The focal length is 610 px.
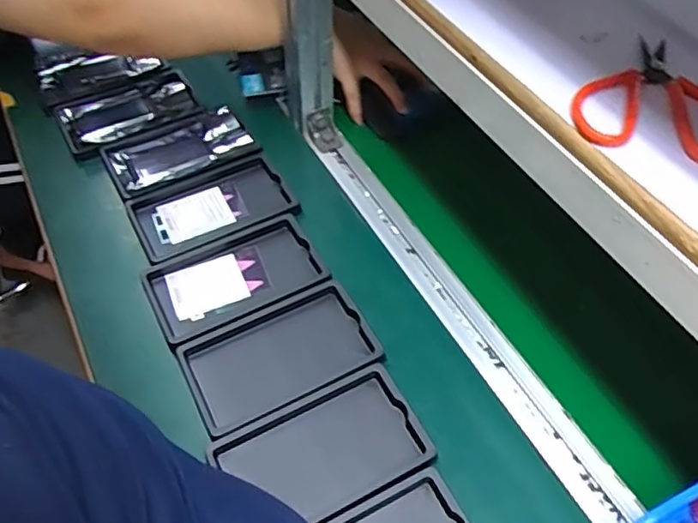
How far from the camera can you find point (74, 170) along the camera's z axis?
66.6 cm

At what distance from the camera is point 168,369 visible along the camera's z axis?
0.514 m

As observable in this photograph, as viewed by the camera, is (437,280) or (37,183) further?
(37,183)

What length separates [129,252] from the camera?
58.8cm

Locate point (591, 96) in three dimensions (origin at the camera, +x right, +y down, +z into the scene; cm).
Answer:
(15.9, -10.8, 39.9)

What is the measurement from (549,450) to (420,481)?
4.57 inches

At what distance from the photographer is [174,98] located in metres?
0.722

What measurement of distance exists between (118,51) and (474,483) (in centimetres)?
60.1

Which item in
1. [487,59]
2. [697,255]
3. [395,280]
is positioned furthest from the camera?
[395,280]

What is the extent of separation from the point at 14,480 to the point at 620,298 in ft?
2.006

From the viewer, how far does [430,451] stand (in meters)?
0.470

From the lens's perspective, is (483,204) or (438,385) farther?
(483,204)

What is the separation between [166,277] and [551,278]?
40.4cm

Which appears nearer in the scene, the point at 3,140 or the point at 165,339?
the point at 165,339

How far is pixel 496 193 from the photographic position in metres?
0.658

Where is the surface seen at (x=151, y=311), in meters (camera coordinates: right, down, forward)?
(-0.176, 0.045, 0.543)

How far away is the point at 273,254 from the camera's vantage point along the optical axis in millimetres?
600

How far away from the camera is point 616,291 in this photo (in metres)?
0.647

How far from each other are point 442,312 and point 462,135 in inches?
8.56

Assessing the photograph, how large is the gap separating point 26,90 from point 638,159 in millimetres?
685

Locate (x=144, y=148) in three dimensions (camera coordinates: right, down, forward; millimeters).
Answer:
(-227, -125, 676)

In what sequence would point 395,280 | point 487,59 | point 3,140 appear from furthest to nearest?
point 3,140 > point 395,280 > point 487,59

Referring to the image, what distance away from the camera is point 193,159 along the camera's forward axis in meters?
0.650
